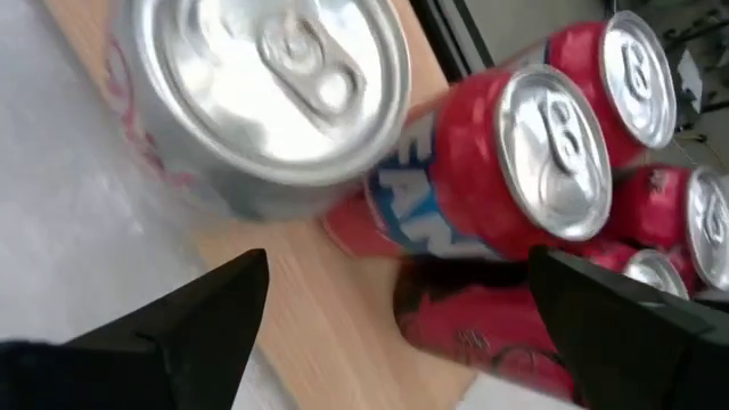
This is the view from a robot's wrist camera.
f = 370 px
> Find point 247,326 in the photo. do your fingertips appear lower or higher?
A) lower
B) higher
B
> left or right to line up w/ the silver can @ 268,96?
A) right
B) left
B
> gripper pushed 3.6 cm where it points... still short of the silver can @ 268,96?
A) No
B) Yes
A
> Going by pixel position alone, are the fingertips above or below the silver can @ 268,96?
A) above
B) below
B
